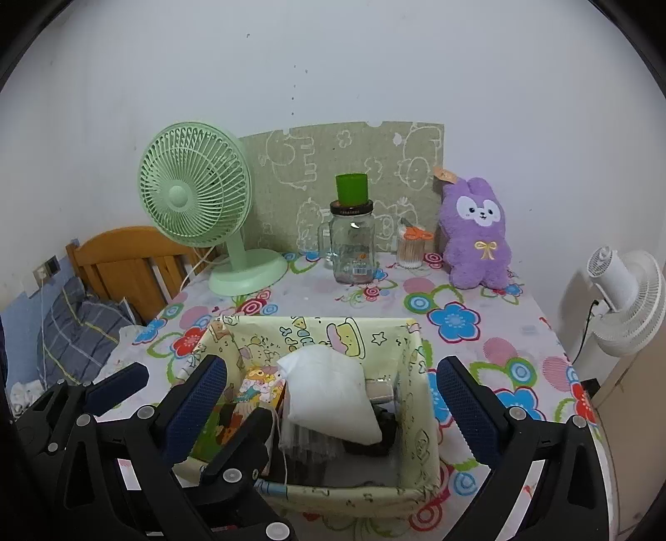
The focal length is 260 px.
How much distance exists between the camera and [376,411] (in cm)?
20.2

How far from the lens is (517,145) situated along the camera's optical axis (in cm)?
37.4

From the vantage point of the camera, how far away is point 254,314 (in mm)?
407

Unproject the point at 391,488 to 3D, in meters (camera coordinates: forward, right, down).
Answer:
(0.102, 0.032, 0.108)

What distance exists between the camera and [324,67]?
36.9cm

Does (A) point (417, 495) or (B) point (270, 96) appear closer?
(A) point (417, 495)

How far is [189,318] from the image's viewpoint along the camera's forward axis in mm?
406

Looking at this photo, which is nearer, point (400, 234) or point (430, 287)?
point (430, 287)

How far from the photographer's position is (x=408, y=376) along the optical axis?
190mm

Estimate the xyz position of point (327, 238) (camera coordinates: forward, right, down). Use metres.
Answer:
(0.573, -0.009, -0.106)

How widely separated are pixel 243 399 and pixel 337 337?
110 mm

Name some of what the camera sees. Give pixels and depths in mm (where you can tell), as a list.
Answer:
- purple plush bunny [477, 237]: 384 mm
- white soft pouch [329, 391]: 175 mm
- white fan [624, 291]
- yellow cartoon-print fabric basket [316, 333]: 230 mm

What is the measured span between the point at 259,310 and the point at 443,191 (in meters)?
0.426

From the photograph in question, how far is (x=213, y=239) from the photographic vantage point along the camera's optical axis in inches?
15.59

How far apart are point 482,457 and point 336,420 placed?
0.386 feet

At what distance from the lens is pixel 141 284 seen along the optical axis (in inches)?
28.61

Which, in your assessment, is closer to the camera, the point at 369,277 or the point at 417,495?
the point at 417,495

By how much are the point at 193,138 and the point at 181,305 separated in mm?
314
